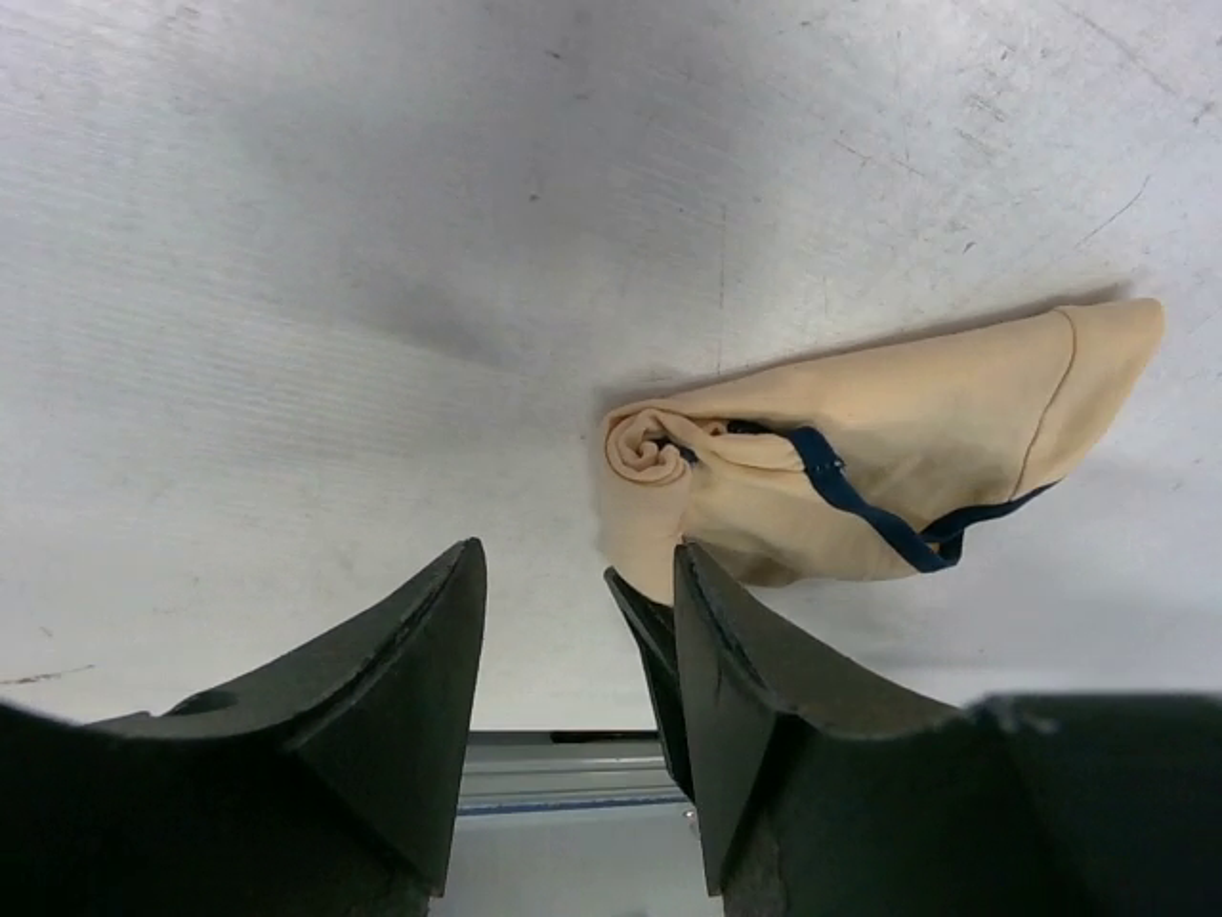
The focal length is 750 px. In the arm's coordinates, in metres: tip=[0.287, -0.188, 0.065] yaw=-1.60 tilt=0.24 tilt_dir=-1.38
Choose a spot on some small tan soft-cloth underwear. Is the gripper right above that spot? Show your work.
Small tan soft-cloth underwear: at (965, 421)
Where the gripper would land: (540, 382)
Offset right in the picture: about 0.119 m
Offset up in the picture: about -0.028 m
Picture right, in the arm's axes = (cos(yaw), sin(yaw)) = (cos(-1.60), sin(-1.60)) = (-0.029, -1.000)
Picture up, in the arm's axes = (-sin(yaw), cos(yaw)) = (1.000, -0.029)
Move = offset right * picture right + offset up * picture up = 0.119 * (-0.029, -1.000) + (-0.028) * (1.000, -0.029) = (-0.031, -0.118) m
New position = tip + move = (0.287, -0.188) + (-0.031, -0.118) = (0.256, -0.306) m
Distance to move = sqrt((-0.031)^2 + (-0.118)^2) = 0.122 m
Lined up (within 0.02 m)? 0.122 >= 0.02, so no
